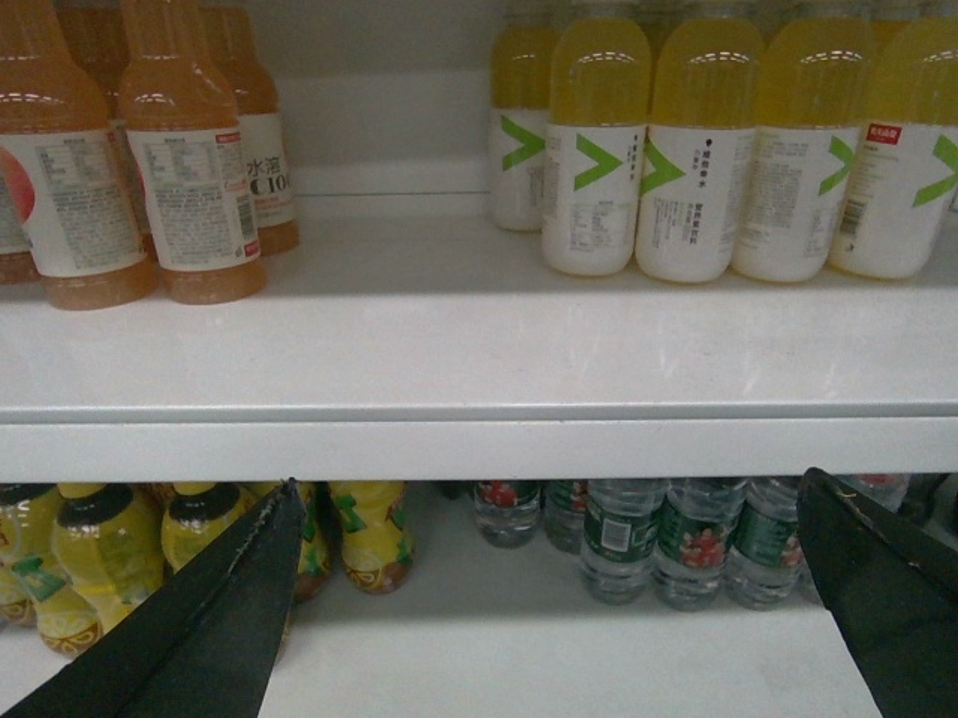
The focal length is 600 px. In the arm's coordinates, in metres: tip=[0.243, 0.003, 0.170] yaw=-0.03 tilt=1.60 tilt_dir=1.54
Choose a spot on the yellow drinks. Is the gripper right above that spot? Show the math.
Yellow drinks: at (704, 150)
Going straight down, the gripper lands: below the image
Offset right in the image ≈ 0.124 m
Offset up in the image ≈ 0.304 m
Image right, in the arm's axes = (cos(yaw), sin(yaw)) = (cos(-0.03), sin(-0.03)) = (1.000, -0.030)
Image up, in the arm's axes = (-sin(yaw), cos(yaw)) = (0.030, 1.000)
Move = offset right * image right + offset up * image up = 0.124 * (1.000, -0.030) + 0.304 * (0.030, 1.000) = (0.133, 0.300) m
New position = tip + move = (0.243, 0.003) + (0.133, 0.300) = (0.376, 0.303) m
Length of the move = sqrt(0.133^2 + 0.300^2) = 0.328 m
Lined up (within 0.02 m)? 0.328 >= 0.02, so no
